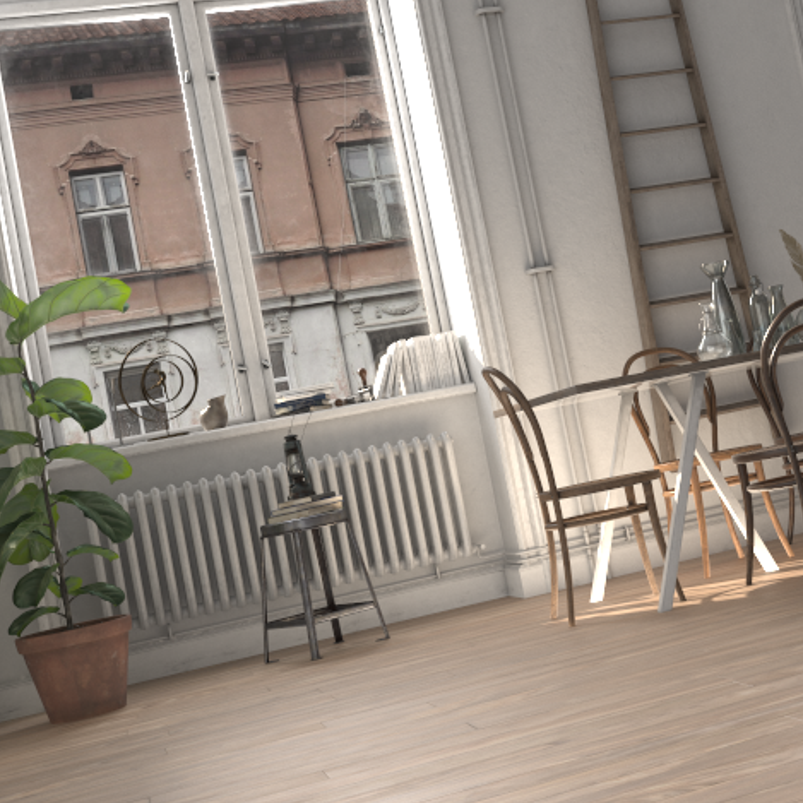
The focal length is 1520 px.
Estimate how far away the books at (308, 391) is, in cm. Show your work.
Opposite edges: (275, 396), (333, 388)
Physical span ≈ 24.9 cm
Span in pixels = √((333 − 275)² + (396 − 388)²) = 59 px
Distance = focal length × physical span / span in pixels = 1520 × 24.9 / 59 = 641.5 cm
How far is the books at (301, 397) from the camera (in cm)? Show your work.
Opposite edges: (276, 401), (328, 395)
Physical span ≈ 22.3 cm
Span in pixels = √((328 − 276)² + (401 − 395)²) = 52 px
Distance = focal length × physical span / span in pixels = 1520 × 22.3 / 52 = 651.8 cm
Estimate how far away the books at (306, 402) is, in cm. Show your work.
Opposite edges: (274, 408), (329, 399)
Physical span ≈ 23.7 cm
Span in pixels = √((329 − 274)² + (408 − 399)²) = 56 px
Distance = focal length × physical span / span in pixels = 1520 × 23.7 / 56 = 643.3 cm
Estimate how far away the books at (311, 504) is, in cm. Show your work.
Opposite edges: (271, 513), (343, 501)
Physical span ≈ 28.5 cm
Span in pixels = √((343 − 271)² + (513 − 501)²) = 73 px
Distance = focal length × physical span / span in pixels = 1520 × 28.5 / 73 = 593.4 cm
